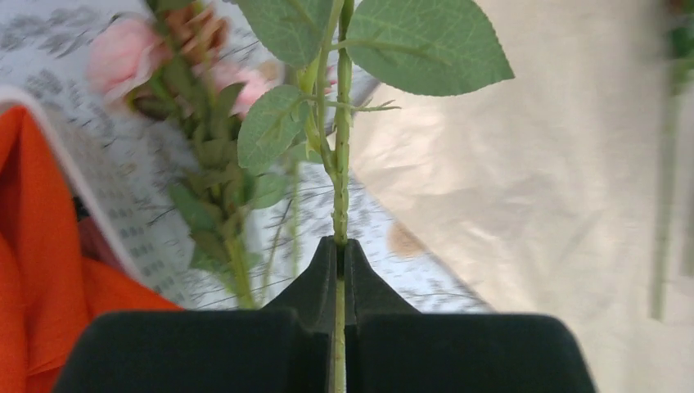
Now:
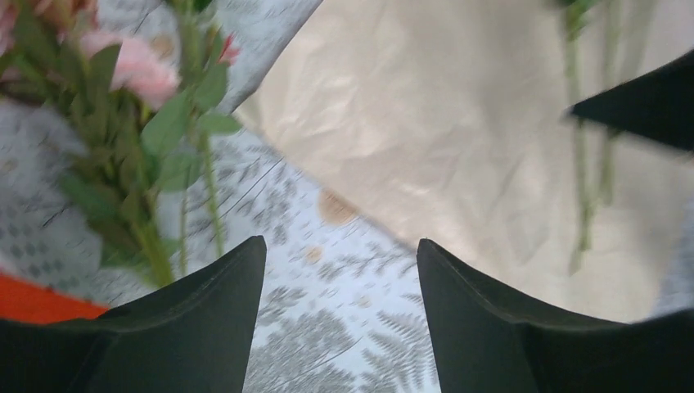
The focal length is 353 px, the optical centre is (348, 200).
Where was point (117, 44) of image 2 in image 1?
[241, 82]
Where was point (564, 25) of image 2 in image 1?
[668, 80]
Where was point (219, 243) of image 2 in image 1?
[295, 261]
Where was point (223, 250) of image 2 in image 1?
[299, 267]
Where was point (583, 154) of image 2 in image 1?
[667, 217]
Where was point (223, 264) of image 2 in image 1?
on the gripper
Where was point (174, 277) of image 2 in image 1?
[250, 286]
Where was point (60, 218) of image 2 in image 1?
[162, 219]
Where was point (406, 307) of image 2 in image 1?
hidden
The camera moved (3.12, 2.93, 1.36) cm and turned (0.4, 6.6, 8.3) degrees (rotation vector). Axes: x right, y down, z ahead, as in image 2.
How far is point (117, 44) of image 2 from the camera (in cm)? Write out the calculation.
Same point in image 1: (241, 82)
Lens distortion: small
With the camera's turn undone = (241, 82) rotated by (-0.4, -6.6, -8.3) degrees = (178, 100)
Disparity in x = 178 − 117 = 61 px
Pixels from centre = 178 − 348 = -170 px
Depth = (focal length × move right − pixels from centre × move ahead) / disparity = (353 × 3.12 − (-170) × 1.36) / 61 = (1101.36 − (-231.2)) / 61 = 1332.56 / 61 = 21.8 cm
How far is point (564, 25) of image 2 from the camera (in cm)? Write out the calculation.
Same point in image 1: (668, 80)
Lens distortion: small
With the camera's turn undone = (668, 80) rotated by (-0.4, -6.6, -8.3) degrees = (582, 55)
Disparity in y = 55 − 25 = 30 px
Pixels from centre = 55 − 200 = -145 px
Depth = (focal length × move down − pixels from centre × move ahead) / disparity = (353 × 2.93 − (-145) × 1.36) / 30 = (1034.29 − (-197.2)) / 30 = 1231.49 / 30 = 41.0 cm
